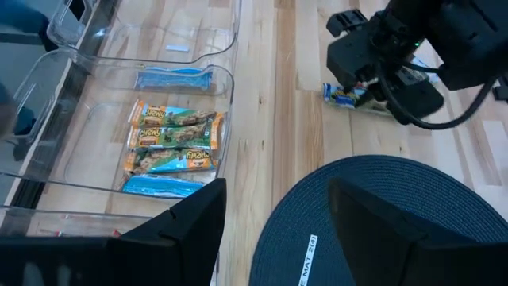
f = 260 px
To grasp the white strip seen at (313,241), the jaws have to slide right.
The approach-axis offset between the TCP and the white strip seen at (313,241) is 0.181 m.
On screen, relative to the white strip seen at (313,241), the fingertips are higher.
